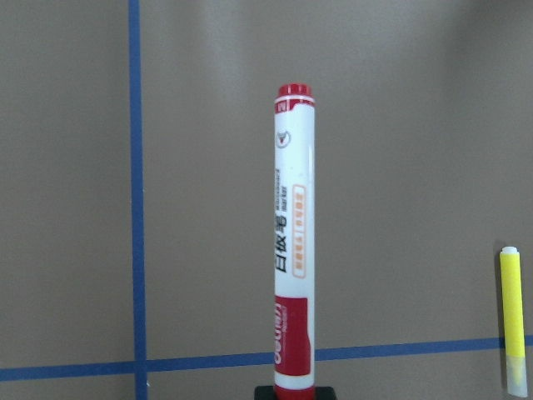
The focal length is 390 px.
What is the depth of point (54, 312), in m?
0.32
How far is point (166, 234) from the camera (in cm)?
33.1
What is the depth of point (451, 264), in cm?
35.2
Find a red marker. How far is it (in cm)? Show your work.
Position in the image: (295, 102)
Edges: (275, 241), (313, 241)
Apparent size = 313 - 275 = 38 px
Actual size ≈ 1.3 cm
Depth = focal length * actual size / apparent size = 390 * 1.3 / 38 = 13.3 cm
